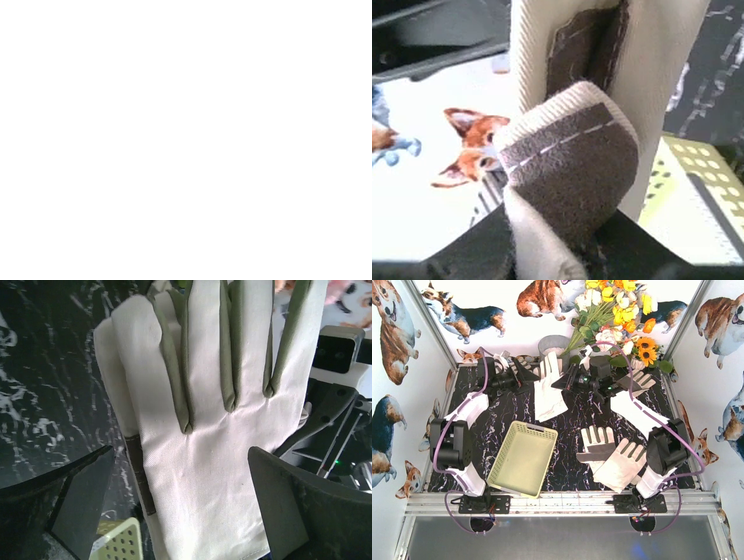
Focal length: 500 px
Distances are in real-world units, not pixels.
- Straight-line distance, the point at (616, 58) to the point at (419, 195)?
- 29.8 inches
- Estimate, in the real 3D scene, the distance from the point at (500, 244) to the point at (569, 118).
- 1.0 inches
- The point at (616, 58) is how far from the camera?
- 4.8 inches
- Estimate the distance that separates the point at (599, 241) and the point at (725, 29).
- 15.4 inches
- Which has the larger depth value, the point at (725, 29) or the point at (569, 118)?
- The point at (725, 29)
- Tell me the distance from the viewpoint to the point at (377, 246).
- 33.1 inches
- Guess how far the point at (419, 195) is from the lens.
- 32.7 inches
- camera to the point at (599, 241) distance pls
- 3.5 inches
